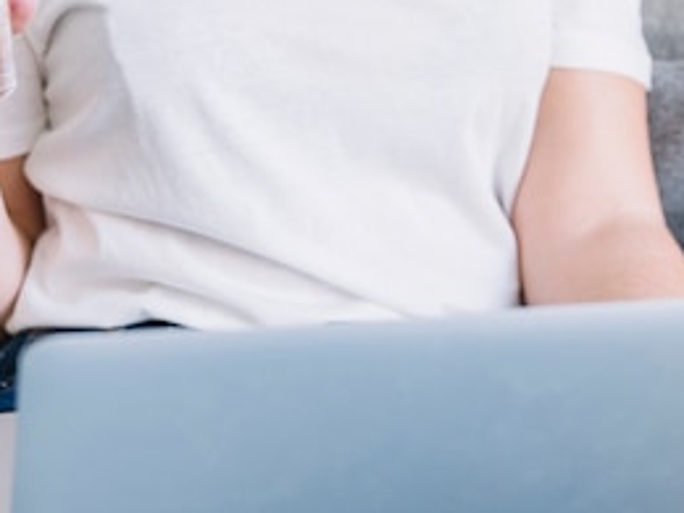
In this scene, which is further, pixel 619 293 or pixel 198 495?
pixel 619 293

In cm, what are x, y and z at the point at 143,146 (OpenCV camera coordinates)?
(-14, -8, 119)

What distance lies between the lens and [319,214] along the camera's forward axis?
1.21 metres

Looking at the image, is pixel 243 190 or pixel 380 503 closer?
pixel 380 503

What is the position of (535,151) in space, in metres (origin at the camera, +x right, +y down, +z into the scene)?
(0.14, -0.08, 1.29)

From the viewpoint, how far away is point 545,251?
1.27 metres

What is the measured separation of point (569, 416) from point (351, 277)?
0.38 metres

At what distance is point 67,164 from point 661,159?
1.65ft

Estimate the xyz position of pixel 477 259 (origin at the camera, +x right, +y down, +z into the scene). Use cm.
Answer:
(10, 0, 127)

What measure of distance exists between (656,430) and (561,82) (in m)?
0.47

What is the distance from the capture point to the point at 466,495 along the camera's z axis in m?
0.88

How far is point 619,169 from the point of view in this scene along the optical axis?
1.29 metres

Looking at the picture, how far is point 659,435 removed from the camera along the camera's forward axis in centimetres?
88

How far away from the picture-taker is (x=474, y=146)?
125cm

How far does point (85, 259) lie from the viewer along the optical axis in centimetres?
121

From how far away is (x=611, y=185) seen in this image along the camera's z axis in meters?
1.28

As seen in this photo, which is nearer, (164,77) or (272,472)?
(272,472)

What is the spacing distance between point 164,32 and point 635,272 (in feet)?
1.20

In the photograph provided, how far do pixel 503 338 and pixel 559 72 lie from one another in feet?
1.76

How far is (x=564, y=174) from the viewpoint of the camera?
1.27 m

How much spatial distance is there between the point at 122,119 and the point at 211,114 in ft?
0.21
